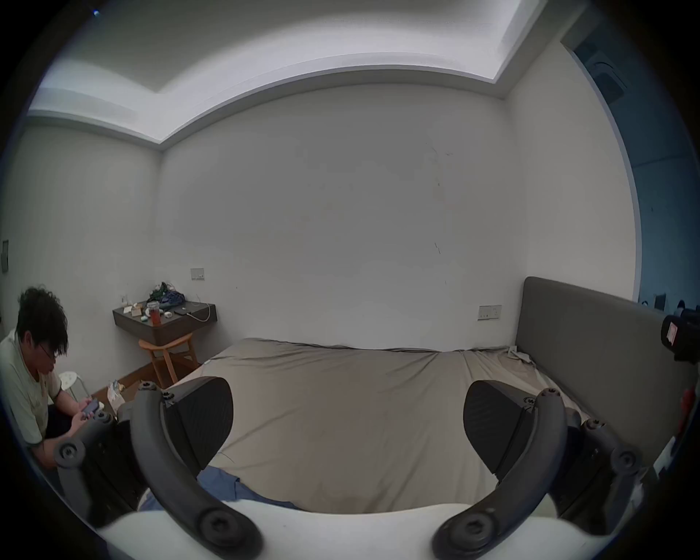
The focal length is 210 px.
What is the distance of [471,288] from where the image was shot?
1149mm

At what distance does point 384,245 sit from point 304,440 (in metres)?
1.040

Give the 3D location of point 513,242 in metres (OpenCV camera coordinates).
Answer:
(1.058, -0.246, 1.059)

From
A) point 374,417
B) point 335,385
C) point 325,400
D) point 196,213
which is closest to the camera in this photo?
point 374,417

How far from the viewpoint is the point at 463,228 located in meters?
1.107

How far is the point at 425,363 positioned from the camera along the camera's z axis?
108.8cm

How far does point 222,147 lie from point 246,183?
48.3cm

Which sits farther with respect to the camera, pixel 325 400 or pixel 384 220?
pixel 384 220

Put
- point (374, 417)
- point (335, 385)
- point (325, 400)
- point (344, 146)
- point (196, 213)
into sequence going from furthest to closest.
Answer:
point (196, 213) > point (344, 146) > point (335, 385) > point (325, 400) > point (374, 417)

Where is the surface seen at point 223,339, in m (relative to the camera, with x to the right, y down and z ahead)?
(-1.045, 0.481, 1.463)

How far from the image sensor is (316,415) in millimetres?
697

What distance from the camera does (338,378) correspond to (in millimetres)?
965

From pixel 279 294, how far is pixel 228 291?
447 mm

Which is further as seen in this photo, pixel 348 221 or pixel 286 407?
pixel 348 221

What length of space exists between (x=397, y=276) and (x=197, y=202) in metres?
1.658

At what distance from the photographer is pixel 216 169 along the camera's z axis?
4.141 ft

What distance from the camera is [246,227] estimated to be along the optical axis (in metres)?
1.291

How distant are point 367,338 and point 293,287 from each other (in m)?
0.573

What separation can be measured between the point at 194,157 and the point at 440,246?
2121 millimetres

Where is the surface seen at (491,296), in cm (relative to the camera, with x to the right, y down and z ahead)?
(90.4, 9.8, 113.4)

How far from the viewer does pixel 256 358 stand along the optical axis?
1114 millimetres

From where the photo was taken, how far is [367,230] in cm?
118.9
